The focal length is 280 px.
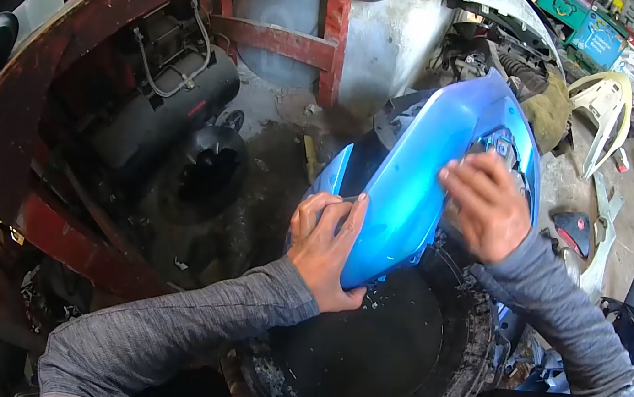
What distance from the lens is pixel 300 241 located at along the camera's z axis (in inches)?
12.07

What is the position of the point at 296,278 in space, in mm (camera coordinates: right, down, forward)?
(-22, 82, 282)

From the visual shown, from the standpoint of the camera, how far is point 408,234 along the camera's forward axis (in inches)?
12.00

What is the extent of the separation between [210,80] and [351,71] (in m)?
0.436

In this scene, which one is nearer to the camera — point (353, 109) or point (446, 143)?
point (446, 143)

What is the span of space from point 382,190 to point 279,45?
68.8 centimetres

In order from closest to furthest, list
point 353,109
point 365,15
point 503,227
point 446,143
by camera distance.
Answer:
point 503,227
point 446,143
point 365,15
point 353,109

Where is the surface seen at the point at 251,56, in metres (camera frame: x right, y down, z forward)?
(-0.270, -0.537, 0.967)

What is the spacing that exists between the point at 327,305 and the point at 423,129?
230 mm

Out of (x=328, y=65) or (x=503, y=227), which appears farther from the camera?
(x=328, y=65)

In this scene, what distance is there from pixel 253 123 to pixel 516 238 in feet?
2.904

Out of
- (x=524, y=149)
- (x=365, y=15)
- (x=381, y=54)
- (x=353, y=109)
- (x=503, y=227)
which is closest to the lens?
(x=503, y=227)

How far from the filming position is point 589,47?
3.649 ft

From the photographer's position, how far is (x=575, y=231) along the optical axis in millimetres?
703

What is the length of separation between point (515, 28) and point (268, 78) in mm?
892

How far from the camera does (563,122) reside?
41.6 centimetres

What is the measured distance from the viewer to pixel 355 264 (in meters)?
0.317

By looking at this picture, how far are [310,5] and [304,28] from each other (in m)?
0.082

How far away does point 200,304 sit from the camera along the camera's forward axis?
0.772 ft

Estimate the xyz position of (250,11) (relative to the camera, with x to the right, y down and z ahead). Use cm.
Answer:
(-26.3, -64.9, 82.0)

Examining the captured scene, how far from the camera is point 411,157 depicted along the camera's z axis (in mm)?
309

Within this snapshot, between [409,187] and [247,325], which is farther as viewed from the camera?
[409,187]

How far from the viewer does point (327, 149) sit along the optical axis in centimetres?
91.3
